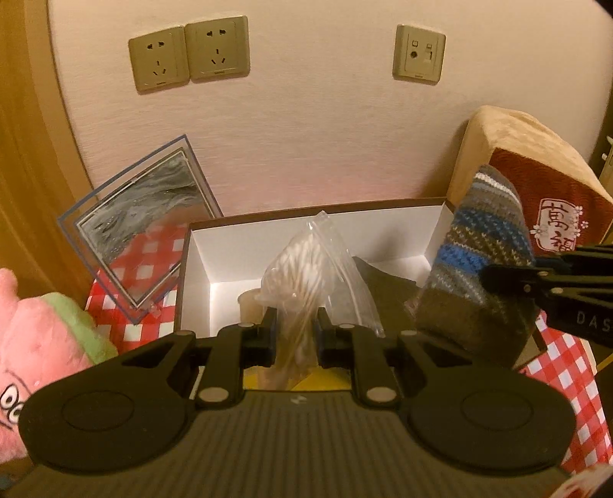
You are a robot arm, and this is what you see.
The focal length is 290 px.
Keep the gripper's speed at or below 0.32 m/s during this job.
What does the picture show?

A black robot gripper is at a clear plastic bag over an open box on a checked cloth, while another gripper at the right is by a striped knit item.

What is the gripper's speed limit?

The gripper's speed limit is 0.32 m/s.

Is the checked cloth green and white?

No, it's red and white.

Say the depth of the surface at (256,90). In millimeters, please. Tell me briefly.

Looks like 363 mm.

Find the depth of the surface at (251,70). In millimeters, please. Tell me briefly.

The surface at (251,70) sits about 340 mm away.

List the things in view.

Robot grippers, an open box, a clear plastic bag, a striped knit item, a pink plush item, a clear-edged frame, a checked cloth and wall outlets.

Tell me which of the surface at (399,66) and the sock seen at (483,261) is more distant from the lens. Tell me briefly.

It would be the surface at (399,66).

